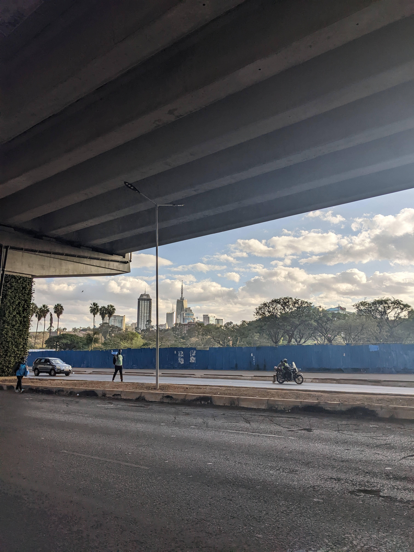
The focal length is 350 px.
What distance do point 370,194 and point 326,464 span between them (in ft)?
48.4

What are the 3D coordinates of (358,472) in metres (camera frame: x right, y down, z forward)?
(2.15, 2.79, 5.02)

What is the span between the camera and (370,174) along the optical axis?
53.5 feet

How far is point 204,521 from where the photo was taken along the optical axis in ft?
11.4

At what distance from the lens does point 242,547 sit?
2.97 meters

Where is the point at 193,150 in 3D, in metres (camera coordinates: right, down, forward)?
(-0.49, -4.55, 12.81)

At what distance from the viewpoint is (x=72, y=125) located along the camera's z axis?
12.4 metres

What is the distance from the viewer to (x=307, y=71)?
32.3 ft

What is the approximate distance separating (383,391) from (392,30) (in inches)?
568

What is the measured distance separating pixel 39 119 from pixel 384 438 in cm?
1274

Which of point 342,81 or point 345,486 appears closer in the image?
point 345,486

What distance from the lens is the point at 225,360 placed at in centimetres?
3934

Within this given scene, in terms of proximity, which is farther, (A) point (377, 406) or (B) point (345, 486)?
(A) point (377, 406)

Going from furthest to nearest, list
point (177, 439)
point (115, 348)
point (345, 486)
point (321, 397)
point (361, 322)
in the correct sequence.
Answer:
point (115, 348), point (361, 322), point (321, 397), point (177, 439), point (345, 486)

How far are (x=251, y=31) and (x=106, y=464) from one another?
9712 millimetres

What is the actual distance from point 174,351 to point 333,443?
36.8 metres

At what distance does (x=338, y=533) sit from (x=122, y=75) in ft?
38.6

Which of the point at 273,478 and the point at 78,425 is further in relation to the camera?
the point at 78,425

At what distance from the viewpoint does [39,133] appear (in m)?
13.4

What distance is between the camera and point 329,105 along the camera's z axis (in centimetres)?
1031

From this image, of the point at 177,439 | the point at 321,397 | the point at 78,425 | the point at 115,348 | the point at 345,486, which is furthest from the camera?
the point at 115,348

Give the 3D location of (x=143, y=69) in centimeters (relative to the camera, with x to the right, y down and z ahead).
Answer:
(-186, -602, 1030)

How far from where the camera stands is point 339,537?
3146 millimetres
